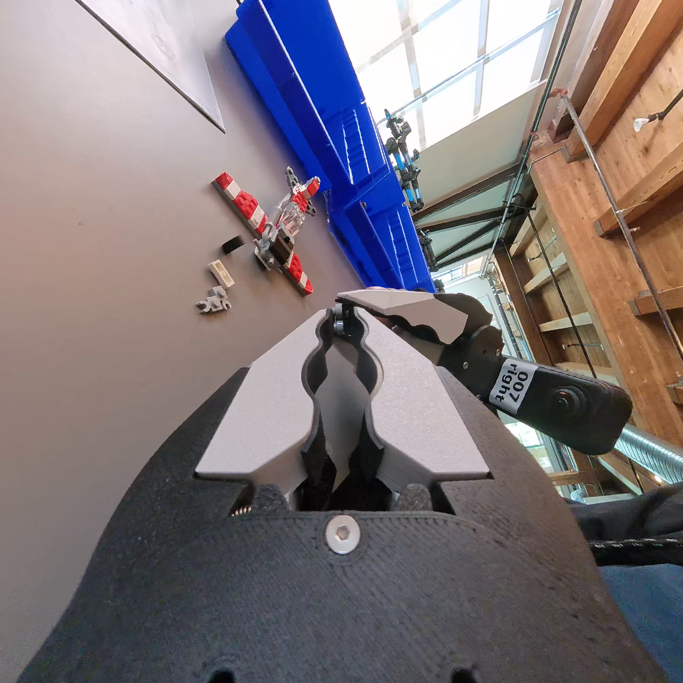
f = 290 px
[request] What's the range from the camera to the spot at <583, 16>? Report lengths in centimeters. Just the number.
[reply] 281
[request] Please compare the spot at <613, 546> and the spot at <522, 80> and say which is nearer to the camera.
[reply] spot at <613, 546>
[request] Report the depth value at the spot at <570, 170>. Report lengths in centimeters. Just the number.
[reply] 422
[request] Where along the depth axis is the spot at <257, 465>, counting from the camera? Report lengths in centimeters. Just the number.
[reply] 7
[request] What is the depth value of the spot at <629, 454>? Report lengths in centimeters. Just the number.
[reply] 388
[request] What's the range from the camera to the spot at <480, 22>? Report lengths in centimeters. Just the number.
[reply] 269
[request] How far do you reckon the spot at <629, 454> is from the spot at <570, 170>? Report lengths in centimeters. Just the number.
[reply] 411
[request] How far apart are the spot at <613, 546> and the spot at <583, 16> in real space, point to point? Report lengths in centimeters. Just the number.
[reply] 475
